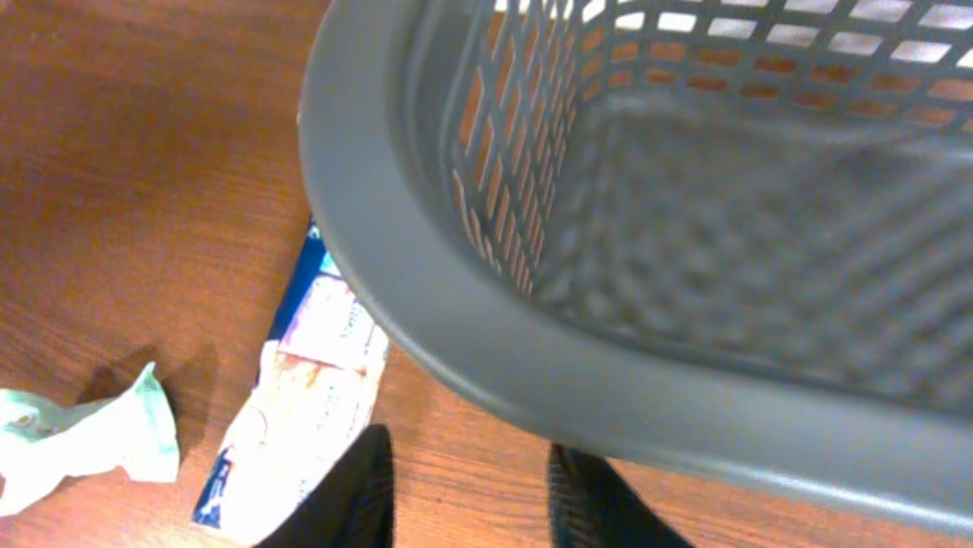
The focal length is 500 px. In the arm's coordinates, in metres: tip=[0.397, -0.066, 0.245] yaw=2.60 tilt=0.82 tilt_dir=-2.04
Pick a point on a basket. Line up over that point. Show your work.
Basket: at (640, 187)
Going straight down, the gripper lands at: (514, 460)
Gap right in the image ≈ 0.094 m
Gap up in the image ≈ 0.186 m
Image right, in the arm's axes = (cos(yaw), sin(yaw)) = (cos(2.60), sin(2.60)) = (-0.857, 0.516)
Image up, in the arm's axes = (-sin(yaw), cos(yaw)) = (-0.516, -0.857)
Move = gap right · image right + gap up · image up = 0.094 · (-0.857, 0.516) + 0.186 · (-0.516, -0.857) = (-0.177, -0.111) m
Goal = tip + move = (0.397, -0.066) + (-0.177, -0.111) = (0.220, -0.177) m
Length of the move = √((-0.177)² + (-0.111)²) = 0.209 m
Lined up before the move (within 0.02 m)? 0.209 ≥ 0.02, so no
